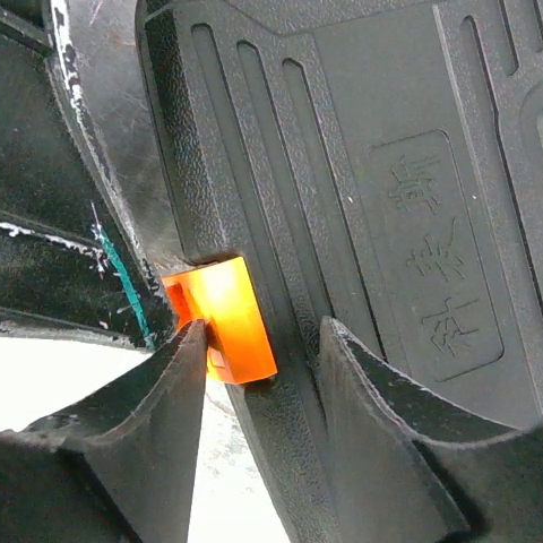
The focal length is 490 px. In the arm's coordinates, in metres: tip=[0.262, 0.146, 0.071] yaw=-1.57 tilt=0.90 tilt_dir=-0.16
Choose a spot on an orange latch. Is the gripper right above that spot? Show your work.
Orange latch: at (212, 291)
Spot straight below the gripper: (264, 329)
Error right in the image ≈ -0.016 m
Error up in the image ≈ 0.012 m
Image right, in the arm's axes = (cos(yaw), sin(yaw)) = (cos(-1.57), sin(-1.57)) = (0.001, -1.000)
Image up, in the arm's axes = (-sin(yaw), cos(yaw)) = (1.000, 0.001)
Move = error right × image right + error up × image up = -0.016 × (0.001, -1.000) + 0.012 × (1.000, 0.001) = (0.012, 0.016) m
Target = tip + move = (0.262, 0.146) + (0.012, 0.016) = (0.274, 0.162) m
Distance to move = √(0.012² + 0.016²) = 0.02000 m
Lined up (within 0.02 m)? 0.02000 ≥ 0.02, so no
